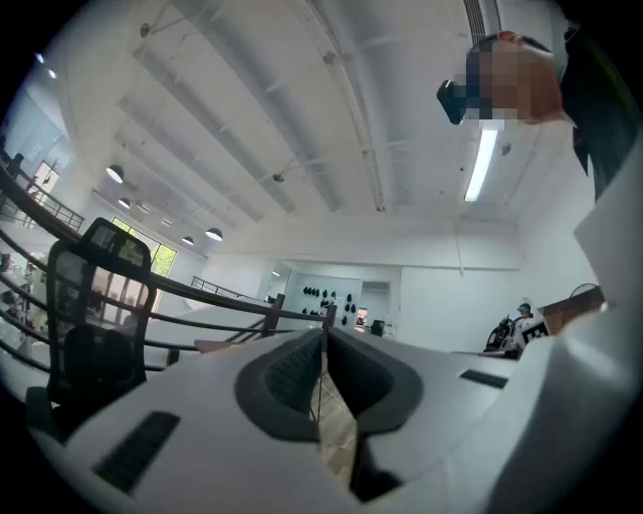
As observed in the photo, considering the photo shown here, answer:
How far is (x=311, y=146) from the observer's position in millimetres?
2396

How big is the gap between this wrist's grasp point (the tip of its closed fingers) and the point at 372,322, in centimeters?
703.0

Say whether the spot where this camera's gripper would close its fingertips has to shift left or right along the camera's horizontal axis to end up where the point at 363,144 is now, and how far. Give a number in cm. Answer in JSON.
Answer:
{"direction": "right", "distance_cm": 61.8}

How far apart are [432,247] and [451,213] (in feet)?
2.92

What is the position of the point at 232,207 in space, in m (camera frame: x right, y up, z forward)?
(-3.007, 1.614, 4.512)

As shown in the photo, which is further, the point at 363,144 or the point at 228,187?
the point at 228,187

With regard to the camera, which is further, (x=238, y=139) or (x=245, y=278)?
(x=245, y=278)

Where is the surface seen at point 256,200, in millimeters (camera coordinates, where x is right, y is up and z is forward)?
(-1991, 1673, 4225)

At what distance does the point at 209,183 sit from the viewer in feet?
11.30

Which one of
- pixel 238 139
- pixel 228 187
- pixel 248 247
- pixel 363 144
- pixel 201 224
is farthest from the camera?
pixel 201 224

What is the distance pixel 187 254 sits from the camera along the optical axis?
18.178ft

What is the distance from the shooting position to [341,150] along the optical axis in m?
2.34

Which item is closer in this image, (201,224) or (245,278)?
(245,278)

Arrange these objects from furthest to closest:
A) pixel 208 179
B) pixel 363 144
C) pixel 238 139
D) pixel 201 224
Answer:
pixel 201 224, pixel 208 179, pixel 238 139, pixel 363 144

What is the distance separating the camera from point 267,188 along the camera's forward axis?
138.86 inches

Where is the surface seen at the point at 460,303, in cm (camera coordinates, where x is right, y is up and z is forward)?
(224.1, -78.7, 189.9)

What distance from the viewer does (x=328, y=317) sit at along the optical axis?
264.6 centimetres

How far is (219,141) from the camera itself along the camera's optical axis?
7.516 feet

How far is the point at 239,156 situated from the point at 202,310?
10.469ft

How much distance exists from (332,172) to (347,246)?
5.169 feet

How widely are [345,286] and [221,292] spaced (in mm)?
4392

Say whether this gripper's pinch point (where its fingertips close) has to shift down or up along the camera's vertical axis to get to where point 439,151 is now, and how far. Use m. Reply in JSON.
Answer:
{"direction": "up", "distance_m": 1.667}

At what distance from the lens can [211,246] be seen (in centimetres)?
625.1

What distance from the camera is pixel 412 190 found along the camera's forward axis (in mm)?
2568

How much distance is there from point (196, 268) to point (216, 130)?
6.20 metres

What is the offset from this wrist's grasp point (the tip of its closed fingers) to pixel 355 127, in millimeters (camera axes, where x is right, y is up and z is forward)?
(454, 1872, 1648)

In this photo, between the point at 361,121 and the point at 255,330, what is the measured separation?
8.965 ft
